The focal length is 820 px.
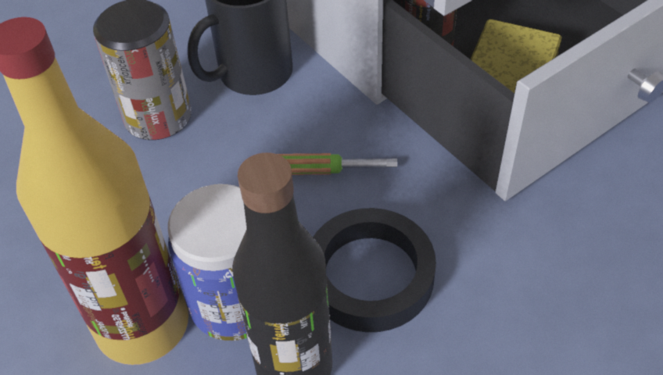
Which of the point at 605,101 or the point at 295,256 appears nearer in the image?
the point at 295,256

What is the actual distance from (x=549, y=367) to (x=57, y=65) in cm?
41.5

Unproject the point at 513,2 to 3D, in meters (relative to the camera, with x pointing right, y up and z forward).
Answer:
(0.195, 0.198, 0.880)

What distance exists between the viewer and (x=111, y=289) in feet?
1.816

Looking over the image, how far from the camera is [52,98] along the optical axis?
0.449 meters

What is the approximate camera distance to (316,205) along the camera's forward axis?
0.729 meters

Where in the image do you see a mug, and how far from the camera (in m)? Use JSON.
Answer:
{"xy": [245, 44], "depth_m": 0.767}

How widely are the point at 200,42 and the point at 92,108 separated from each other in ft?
0.446

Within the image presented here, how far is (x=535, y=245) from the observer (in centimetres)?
69.5

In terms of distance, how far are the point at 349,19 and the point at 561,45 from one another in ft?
0.755

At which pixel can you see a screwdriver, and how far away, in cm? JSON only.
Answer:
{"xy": [331, 163], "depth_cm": 73.8}

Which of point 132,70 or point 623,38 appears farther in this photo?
point 132,70

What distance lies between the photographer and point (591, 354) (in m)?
0.631

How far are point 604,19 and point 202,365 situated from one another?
1.785 ft

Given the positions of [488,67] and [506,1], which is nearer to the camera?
[488,67]

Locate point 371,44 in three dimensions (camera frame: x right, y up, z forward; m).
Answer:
(0.037, 0.131, 0.751)

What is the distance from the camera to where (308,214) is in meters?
0.724

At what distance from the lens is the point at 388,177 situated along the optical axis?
747mm

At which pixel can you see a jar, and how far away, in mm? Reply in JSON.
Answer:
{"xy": [209, 257], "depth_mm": 560}

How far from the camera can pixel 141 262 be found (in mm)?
553
